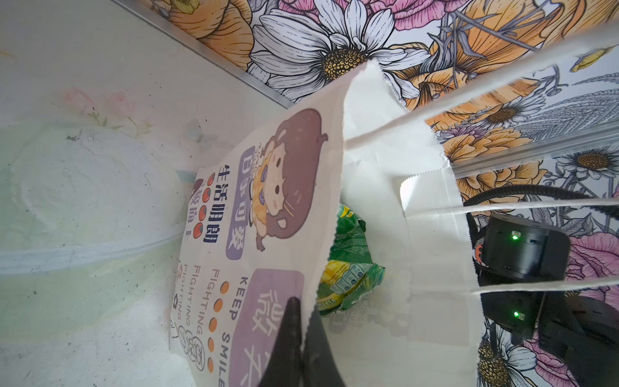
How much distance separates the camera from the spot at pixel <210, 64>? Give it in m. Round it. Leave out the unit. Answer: 0.36
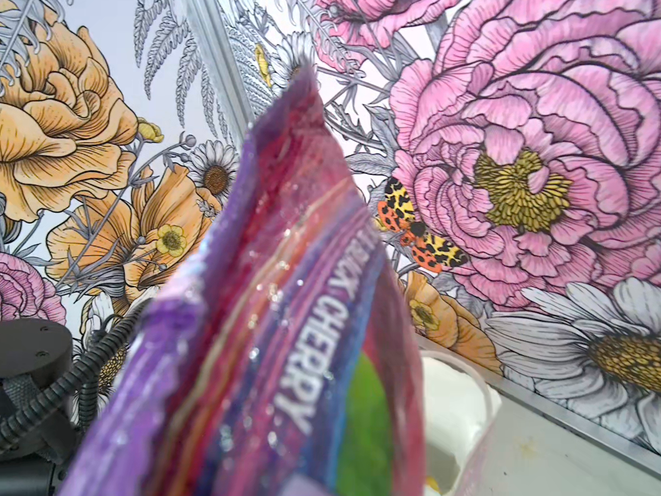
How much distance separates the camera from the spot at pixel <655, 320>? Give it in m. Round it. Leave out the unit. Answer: 0.36
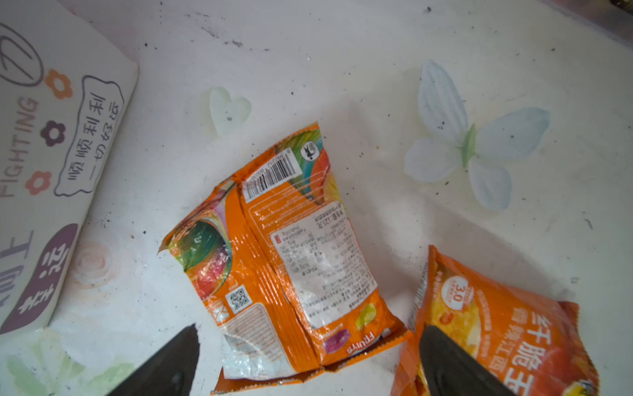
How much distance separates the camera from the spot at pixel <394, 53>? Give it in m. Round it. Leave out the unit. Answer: 0.18
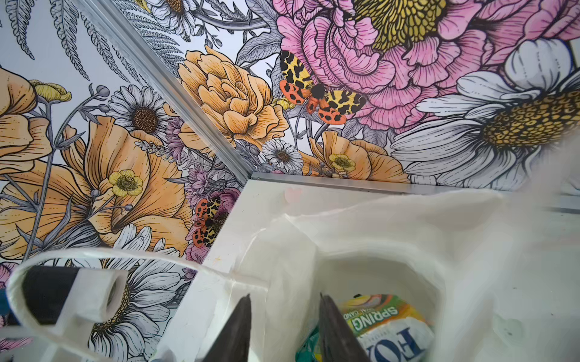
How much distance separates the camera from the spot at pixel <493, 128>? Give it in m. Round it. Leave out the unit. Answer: 0.28
